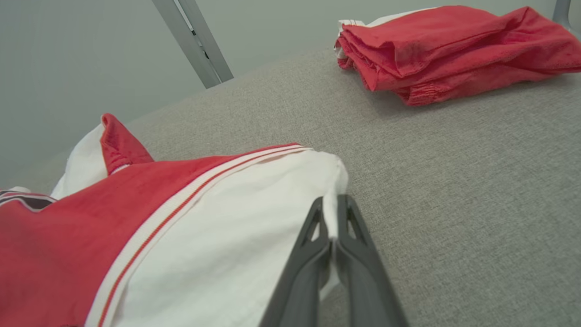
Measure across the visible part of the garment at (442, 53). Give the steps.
Actual span: about 15.8 cm
Edge pixels: (354, 68), (570, 33)
Apparent span = sqrt((570 - 354)^2 + (68 - 33)^2) = 219 px
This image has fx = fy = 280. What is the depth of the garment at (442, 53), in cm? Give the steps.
Depth = focal length * actual span / apparent span = 280 * 15.8 / 219 = 20.2 cm
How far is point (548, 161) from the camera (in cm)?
16.8
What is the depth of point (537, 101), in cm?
20.3
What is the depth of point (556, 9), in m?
0.80
